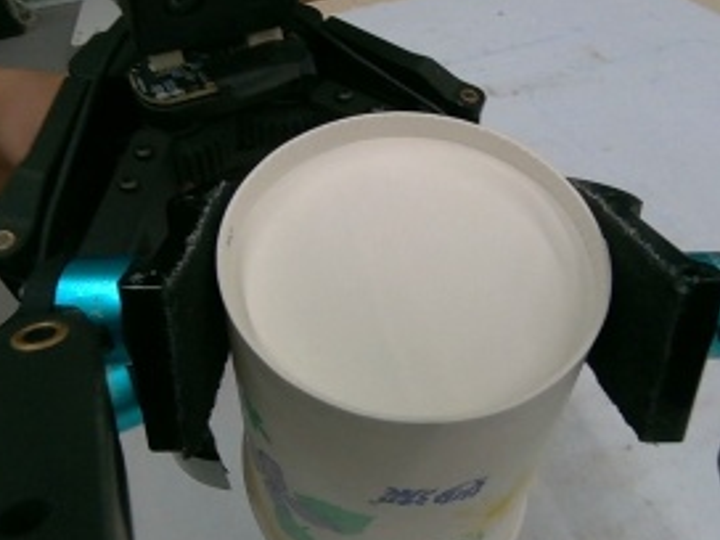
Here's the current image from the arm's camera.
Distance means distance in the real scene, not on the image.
The vector from point (475, 533) to point (178, 152) has a length of 107 mm.
Point (178, 488) and point (41, 96) are 160 mm apart.
Comparing how far point (318, 512) and point (623, 488) are from the camera, the nearer is point (318, 512).
From point (332, 467) to point (623, 488) it is 174 mm.
The photo places point (332, 467) at a depth of 80 mm.
Measured from the camera, the closer of point (475, 533) and point (178, 152) is point (475, 533).
